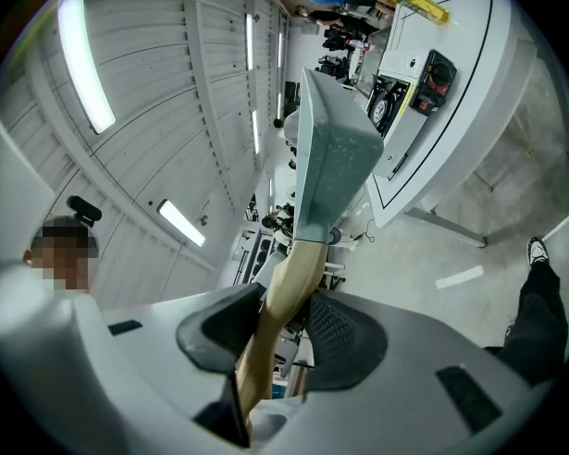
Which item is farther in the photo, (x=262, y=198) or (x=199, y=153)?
(x=262, y=198)

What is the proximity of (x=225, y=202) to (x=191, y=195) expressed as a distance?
1.383 metres

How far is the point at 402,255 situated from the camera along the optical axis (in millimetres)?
1083

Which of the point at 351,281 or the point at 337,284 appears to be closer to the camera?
the point at 351,281

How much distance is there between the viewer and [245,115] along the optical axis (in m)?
3.160

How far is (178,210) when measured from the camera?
5.235 ft

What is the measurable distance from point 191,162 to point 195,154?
6.82 inches

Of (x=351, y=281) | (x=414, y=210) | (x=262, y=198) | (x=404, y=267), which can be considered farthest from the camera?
(x=262, y=198)

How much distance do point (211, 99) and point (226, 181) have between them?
6.378ft

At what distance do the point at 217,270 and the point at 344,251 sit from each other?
319.9 centimetres

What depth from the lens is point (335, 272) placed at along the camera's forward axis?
8.727ft

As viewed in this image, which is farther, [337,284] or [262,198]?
[262,198]

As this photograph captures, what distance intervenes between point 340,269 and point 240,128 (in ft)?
13.699

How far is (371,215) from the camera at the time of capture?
1780 mm

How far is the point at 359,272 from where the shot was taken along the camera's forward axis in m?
1.791

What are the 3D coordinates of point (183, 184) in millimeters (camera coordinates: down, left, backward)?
(-716, 1712, -2003)

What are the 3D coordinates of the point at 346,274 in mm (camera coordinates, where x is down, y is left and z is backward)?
(787, -1032, -2171)

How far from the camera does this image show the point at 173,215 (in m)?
1.534

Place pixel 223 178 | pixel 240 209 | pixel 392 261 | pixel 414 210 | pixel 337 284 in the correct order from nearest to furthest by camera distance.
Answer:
pixel 414 210 → pixel 392 261 → pixel 337 284 → pixel 223 178 → pixel 240 209

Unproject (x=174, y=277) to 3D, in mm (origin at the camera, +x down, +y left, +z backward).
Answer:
(962, 2050, -2145)

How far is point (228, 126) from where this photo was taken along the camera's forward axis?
2682mm

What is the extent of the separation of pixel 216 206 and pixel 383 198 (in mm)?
3501

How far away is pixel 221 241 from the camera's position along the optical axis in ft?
12.787
